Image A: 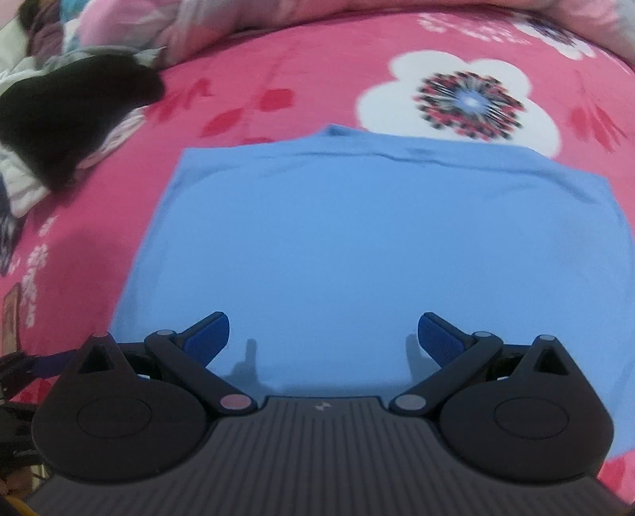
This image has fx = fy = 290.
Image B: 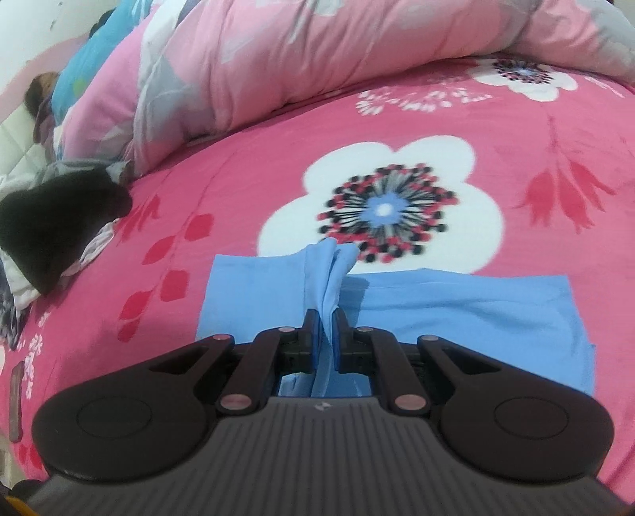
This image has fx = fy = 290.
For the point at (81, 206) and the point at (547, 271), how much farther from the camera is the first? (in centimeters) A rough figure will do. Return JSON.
{"answer_cm": 22}
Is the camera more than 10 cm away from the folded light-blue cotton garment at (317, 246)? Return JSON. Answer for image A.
{"answer": true}
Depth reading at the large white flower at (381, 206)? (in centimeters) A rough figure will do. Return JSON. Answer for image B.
{"answer_cm": 29}
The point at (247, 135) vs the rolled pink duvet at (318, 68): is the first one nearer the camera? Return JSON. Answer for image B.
{"answer": false}
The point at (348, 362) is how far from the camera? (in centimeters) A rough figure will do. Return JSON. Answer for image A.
{"answer_cm": 18}
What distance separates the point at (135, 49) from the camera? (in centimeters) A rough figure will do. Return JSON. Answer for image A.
{"answer_cm": 39}
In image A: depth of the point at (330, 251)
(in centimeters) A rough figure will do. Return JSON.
{"answer_cm": 22}
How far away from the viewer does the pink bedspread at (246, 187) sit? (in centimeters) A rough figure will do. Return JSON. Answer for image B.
{"answer_cm": 38}
